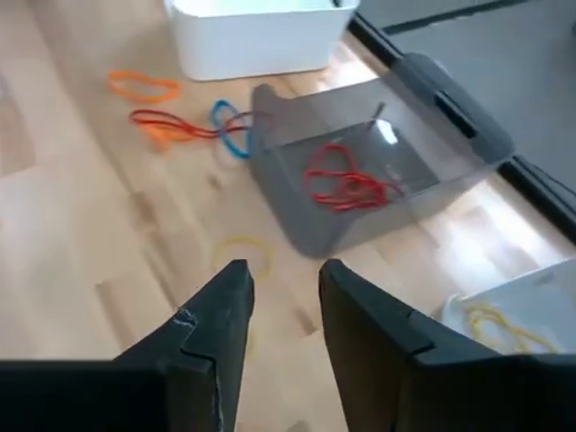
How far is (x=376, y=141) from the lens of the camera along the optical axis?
1.373 feet

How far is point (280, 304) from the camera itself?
30.7cm

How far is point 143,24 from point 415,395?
500mm

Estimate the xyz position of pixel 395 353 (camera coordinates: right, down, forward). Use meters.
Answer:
(0.017, 0.022, 0.065)

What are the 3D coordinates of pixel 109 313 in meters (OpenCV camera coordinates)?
(-0.130, 0.071, 0.274)

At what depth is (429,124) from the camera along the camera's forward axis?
1.335 ft

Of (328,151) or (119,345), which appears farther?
(328,151)

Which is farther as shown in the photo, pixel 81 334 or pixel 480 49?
pixel 480 49

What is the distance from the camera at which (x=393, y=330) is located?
0.227ft

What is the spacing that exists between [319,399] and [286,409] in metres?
0.03

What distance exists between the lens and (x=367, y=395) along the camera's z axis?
76 millimetres

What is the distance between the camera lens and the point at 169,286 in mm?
294

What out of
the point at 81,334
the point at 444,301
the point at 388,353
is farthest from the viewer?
the point at 444,301

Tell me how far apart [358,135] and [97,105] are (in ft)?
0.87

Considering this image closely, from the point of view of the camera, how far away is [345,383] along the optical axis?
88 mm

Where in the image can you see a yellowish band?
(240, 251)

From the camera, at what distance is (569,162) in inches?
73.10

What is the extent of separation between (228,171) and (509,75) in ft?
7.40
